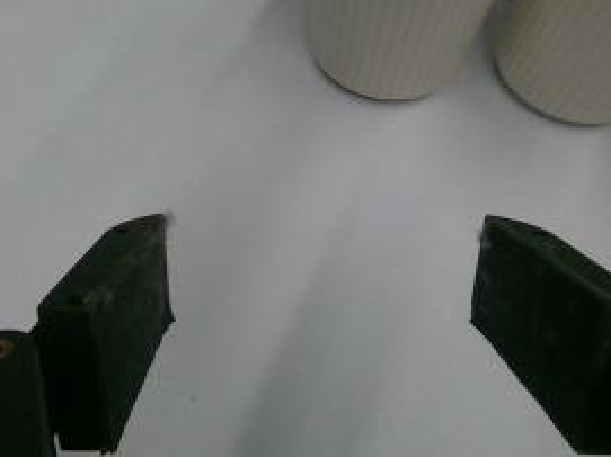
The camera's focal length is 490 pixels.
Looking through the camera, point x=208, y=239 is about 229 millimetres away.
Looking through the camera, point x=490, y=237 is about 103 millimetres away.
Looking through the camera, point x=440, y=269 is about 229 millimetres away.
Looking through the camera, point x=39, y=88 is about 260 millimetres away.
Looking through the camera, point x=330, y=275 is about 225 millimetres away.
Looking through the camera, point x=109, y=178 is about 239 millimetres away.
